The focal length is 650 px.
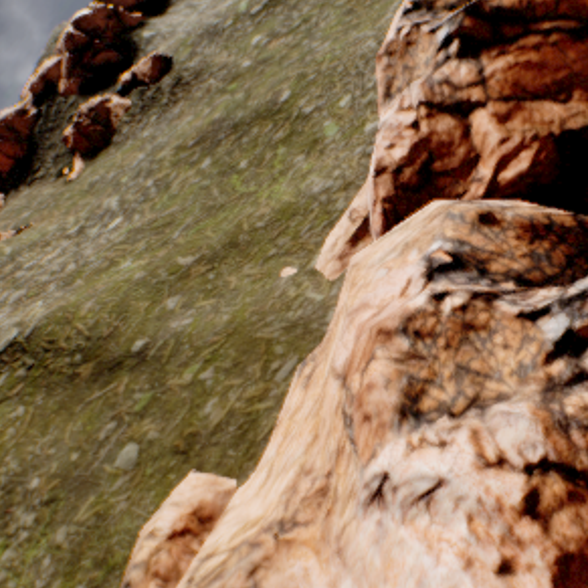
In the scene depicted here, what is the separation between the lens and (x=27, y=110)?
241 ft

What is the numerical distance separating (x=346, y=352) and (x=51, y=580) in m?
16.9

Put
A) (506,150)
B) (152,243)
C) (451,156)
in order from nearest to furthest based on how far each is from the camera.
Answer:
(506,150) → (451,156) → (152,243)

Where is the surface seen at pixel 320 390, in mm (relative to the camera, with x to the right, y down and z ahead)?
(894, 2936, 19651)

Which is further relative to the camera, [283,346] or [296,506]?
[283,346]

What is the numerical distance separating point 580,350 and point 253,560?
33.2 ft

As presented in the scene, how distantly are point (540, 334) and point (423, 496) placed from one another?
409 cm

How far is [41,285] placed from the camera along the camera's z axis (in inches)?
1795

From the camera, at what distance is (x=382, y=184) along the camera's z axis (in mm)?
23206

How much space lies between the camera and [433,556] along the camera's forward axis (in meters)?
10.5

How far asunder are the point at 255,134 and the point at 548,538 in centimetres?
3772

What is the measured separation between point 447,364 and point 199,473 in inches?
526

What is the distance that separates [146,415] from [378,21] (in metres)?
30.6

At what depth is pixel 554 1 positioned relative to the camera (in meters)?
23.5

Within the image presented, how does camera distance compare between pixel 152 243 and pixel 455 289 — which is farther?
pixel 152 243

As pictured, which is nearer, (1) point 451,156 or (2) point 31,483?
(1) point 451,156

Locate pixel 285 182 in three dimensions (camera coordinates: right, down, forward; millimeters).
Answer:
(-224, -6239, 37037)

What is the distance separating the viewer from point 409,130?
952 inches

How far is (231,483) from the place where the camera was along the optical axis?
23.5 metres

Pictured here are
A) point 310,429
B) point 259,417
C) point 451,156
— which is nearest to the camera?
point 310,429

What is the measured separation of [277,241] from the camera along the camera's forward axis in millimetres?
33107

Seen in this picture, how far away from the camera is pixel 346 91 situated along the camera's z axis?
39623mm

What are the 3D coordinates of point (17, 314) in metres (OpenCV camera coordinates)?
(-16.48, 1.27, 43.05)
